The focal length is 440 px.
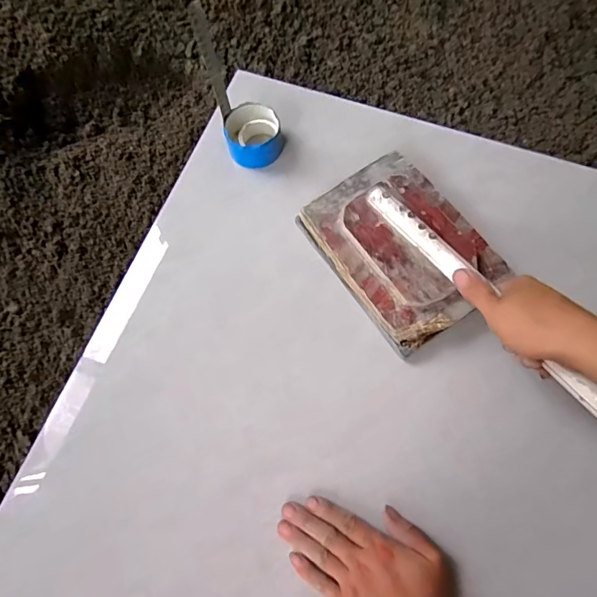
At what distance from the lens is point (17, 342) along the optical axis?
53.7 cm

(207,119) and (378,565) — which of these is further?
(207,119)

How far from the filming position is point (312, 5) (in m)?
0.665

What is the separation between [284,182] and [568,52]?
0.457 meters

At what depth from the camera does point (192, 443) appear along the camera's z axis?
0.512m

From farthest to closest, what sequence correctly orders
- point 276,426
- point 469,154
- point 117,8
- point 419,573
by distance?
point 117,8
point 469,154
point 276,426
point 419,573

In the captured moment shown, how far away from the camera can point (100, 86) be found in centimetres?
67.5

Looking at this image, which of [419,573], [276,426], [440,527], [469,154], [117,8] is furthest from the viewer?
[117,8]

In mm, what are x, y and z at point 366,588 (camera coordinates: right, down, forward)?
(65, 274, 411)

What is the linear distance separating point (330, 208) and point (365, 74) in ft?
0.839

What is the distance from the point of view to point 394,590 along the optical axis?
405 mm

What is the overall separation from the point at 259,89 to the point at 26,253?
0.393 metres

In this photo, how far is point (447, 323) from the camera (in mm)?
479

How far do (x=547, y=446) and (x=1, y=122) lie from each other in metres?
0.814

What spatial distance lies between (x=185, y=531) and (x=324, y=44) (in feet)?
2.259

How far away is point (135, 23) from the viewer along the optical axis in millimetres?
655

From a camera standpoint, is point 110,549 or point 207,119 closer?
point 110,549

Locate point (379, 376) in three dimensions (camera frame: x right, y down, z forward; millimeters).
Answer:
(96, 92, 513)

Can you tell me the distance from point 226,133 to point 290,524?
1.569ft

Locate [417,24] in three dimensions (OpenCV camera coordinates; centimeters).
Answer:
(17.8, -41.3, 65.6)

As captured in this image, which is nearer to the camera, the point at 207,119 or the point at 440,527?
the point at 440,527

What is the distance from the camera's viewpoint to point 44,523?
473 millimetres

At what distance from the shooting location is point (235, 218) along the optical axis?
59.3cm
